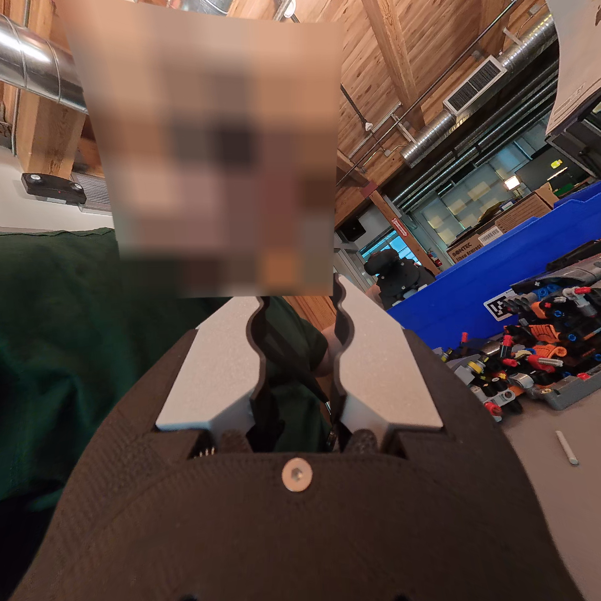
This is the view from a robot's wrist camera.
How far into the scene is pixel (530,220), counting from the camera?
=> 43.5 centimeters
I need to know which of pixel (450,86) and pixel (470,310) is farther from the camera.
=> pixel (450,86)
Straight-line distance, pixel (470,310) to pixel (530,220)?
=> 24.1 centimeters
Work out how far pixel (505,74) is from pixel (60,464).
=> 554.1 centimeters
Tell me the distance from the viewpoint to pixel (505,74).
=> 350.0 centimeters
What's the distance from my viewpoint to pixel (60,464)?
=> 19.3 centimeters
